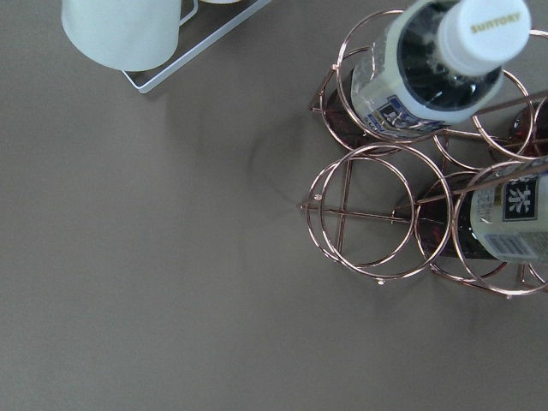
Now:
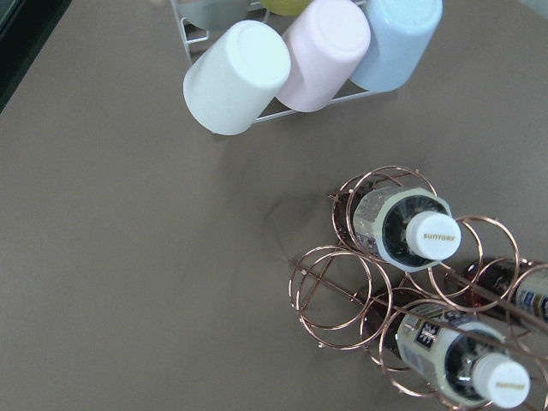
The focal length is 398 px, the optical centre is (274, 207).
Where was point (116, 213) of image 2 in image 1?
[67, 207]
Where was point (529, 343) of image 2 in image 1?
out of view
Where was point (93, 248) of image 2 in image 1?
[48, 255]
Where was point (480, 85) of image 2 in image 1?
out of view
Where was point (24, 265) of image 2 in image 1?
out of view
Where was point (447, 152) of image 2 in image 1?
hidden
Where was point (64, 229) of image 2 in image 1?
[8, 239]
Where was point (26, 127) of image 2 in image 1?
out of view
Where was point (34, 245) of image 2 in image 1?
out of view
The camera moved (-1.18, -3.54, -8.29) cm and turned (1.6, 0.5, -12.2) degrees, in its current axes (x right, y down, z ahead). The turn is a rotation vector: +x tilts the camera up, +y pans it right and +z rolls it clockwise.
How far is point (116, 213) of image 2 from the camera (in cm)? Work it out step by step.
Same point in image 1: (67, 207)
Lens distortion: small
Corrected for the turn = (67, 207) rotated by (-1.6, -0.5, 12.2) degrees = (66, 174)
Disparity in x = 66 - 116 = -50 px
Pixels from centre = 66 - 274 = -208 px
Depth = (focal length * move right - pixels from centre * move ahead) / disparity = (398 * (-1.18) - (-208) * (-8.29)) / (-50) = (-469.64 - 1724.32) / (-50) = -2193.96 / (-50) = 43.9 cm
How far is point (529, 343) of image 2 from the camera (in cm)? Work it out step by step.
Same point in image 1: out of view, so can't triangulate
Estimated depth: about 46.3 cm
